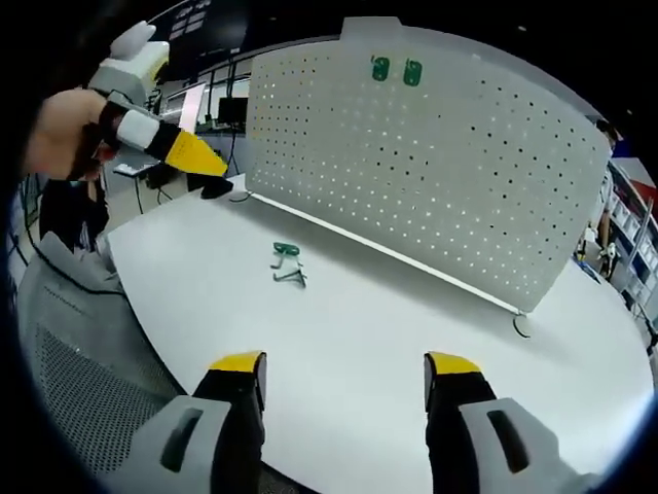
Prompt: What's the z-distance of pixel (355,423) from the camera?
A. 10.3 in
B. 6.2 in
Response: B. 6.2 in

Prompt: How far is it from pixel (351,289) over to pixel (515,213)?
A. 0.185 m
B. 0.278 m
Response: B. 0.278 m

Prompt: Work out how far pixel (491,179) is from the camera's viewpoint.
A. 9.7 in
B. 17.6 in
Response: A. 9.7 in

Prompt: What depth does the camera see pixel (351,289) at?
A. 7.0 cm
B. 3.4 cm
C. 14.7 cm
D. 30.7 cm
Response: D. 30.7 cm

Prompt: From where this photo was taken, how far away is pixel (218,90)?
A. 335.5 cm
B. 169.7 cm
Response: A. 335.5 cm

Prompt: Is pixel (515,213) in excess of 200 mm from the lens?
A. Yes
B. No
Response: A. Yes

